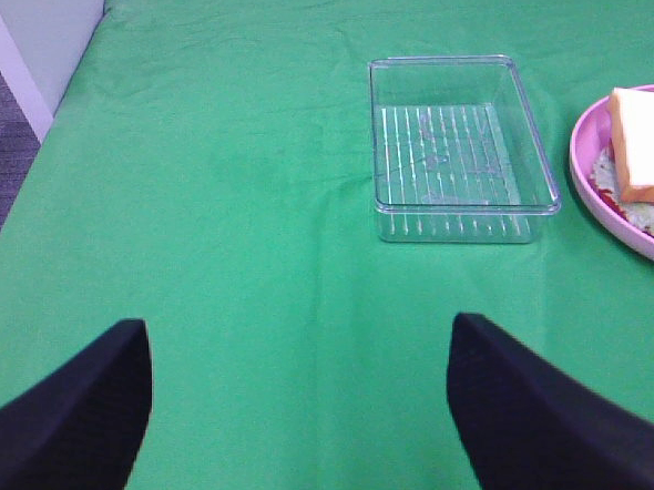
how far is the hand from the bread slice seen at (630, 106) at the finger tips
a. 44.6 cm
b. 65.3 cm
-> a
